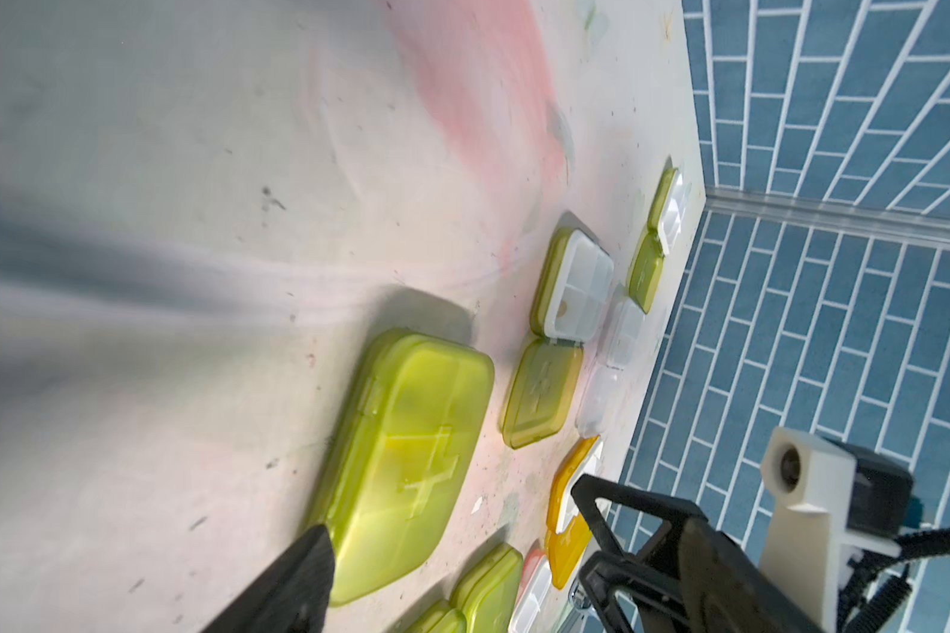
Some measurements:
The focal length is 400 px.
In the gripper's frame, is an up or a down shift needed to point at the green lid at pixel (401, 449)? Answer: down
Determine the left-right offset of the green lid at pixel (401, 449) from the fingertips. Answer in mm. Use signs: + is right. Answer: -39
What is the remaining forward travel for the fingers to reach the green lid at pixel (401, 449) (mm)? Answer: 49
